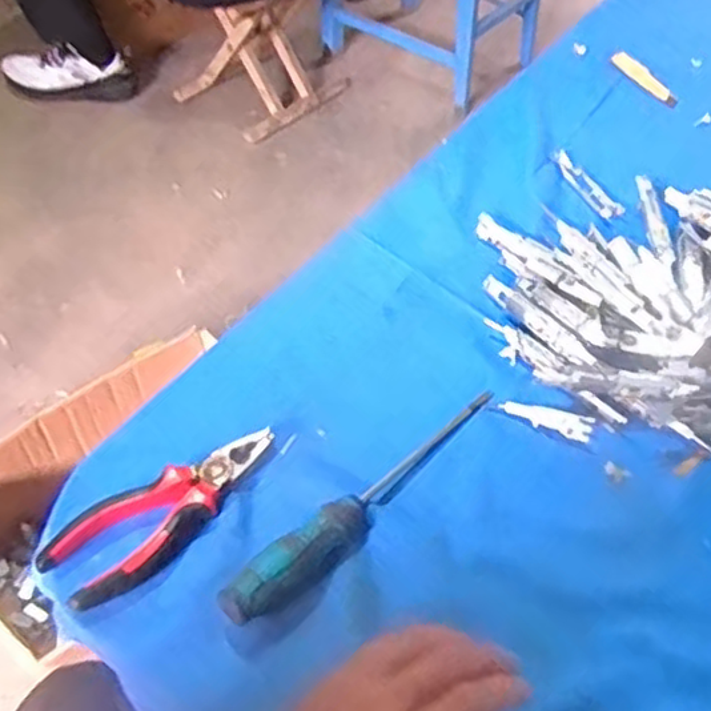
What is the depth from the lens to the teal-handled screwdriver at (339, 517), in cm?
55.2
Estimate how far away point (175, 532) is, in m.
0.528
